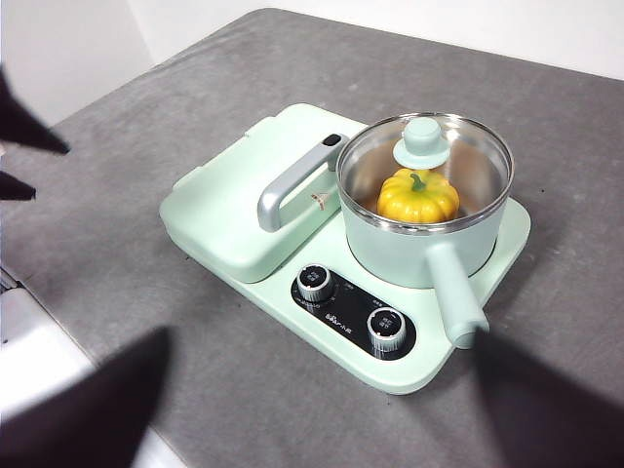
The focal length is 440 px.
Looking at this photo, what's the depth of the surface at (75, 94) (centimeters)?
140.6cm.
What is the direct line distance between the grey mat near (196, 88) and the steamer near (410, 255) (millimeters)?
634mm.
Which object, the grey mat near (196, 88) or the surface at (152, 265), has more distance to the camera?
The grey mat near (196, 88).
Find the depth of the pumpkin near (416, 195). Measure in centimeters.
43.3cm.
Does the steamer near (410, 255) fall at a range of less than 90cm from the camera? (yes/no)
Yes.
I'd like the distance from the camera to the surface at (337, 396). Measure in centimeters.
42.0cm.
